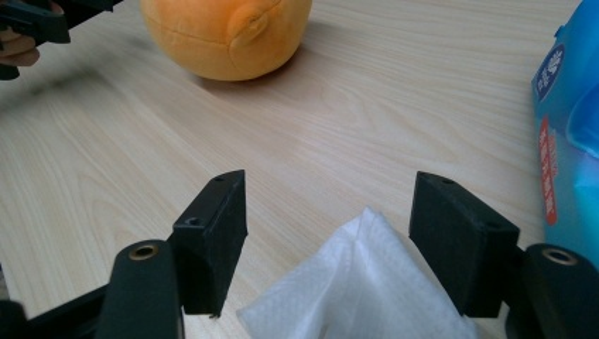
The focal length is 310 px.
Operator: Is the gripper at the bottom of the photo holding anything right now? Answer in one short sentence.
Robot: Its jaws are open around a white wipe, and they don't appear to be gripping it.
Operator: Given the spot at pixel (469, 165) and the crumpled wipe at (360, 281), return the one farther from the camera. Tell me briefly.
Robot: It would be the spot at pixel (469, 165).
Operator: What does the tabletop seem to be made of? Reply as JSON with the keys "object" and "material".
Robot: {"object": "tabletop", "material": "wood or wood-look laminate"}
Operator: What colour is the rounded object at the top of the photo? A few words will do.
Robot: Orange
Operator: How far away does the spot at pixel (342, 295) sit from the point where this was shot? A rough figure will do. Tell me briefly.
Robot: Roughly 13 centimetres.
